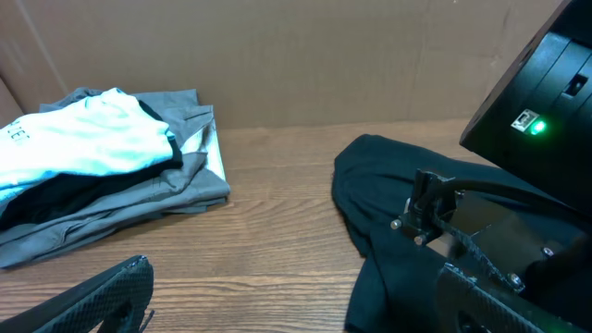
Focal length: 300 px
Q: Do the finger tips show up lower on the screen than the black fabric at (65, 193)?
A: yes
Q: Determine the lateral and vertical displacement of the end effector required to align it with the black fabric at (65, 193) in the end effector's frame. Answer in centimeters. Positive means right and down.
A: (-24.9, 9.4)
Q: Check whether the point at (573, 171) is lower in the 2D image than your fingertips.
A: no
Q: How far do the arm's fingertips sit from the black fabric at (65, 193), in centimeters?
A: 33.4
